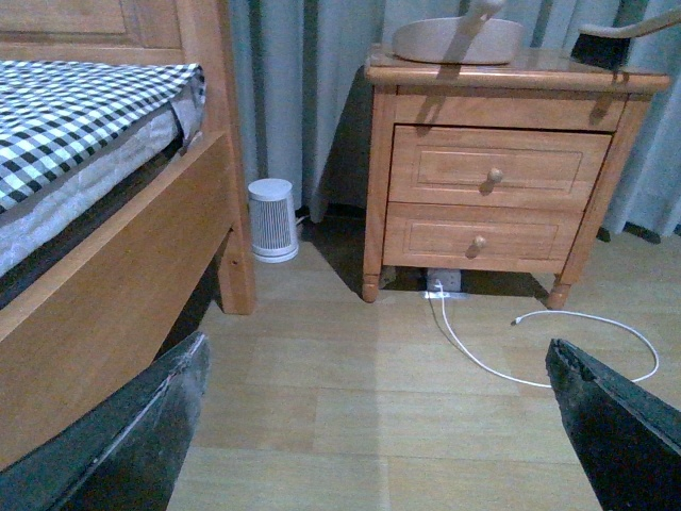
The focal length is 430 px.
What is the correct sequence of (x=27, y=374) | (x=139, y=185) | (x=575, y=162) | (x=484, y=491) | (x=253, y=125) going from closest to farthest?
(x=27, y=374) < (x=139, y=185) < (x=484, y=491) < (x=575, y=162) < (x=253, y=125)

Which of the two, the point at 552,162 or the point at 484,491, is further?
the point at 552,162

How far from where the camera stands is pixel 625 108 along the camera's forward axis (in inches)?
27.67

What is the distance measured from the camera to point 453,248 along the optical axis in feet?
2.886

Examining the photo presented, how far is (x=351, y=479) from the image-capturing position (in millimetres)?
610

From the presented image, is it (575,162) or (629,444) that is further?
(575,162)

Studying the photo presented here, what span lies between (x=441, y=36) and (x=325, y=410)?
0.630 m

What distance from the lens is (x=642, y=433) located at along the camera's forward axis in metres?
0.072

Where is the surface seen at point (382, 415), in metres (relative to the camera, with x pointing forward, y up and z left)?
(0.703, -0.257, -0.071)

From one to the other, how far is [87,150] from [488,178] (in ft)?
2.137

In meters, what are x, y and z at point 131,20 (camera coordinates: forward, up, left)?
(0.613, 0.349, 0.303)

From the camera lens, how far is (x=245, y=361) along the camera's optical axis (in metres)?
0.799

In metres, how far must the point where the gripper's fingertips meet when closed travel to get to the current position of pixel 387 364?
0.724

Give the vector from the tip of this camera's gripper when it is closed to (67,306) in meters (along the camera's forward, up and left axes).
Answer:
(0.214, -0.013, 0.213)

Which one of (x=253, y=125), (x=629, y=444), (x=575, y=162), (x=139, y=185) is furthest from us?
(x=253, y=125)

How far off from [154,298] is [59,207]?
14.5cm

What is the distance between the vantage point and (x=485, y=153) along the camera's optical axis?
760mm

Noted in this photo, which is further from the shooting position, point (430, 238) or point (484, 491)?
point (430, 238)

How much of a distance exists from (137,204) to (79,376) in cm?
18.0

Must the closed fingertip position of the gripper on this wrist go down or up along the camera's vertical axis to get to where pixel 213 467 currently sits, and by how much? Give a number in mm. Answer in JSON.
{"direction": "down", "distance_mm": 284}

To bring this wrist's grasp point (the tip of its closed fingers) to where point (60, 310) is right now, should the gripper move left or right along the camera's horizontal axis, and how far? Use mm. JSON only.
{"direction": "left", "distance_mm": 214}

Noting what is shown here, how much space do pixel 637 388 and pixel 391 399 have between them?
686 millimetres

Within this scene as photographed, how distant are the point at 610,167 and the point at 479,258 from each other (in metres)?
0.282

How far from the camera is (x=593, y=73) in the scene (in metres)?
0.669

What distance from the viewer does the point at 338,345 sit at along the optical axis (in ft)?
2.761

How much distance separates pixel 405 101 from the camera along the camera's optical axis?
0.715m

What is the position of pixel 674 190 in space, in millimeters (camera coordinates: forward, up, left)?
(1136, 191, -904)
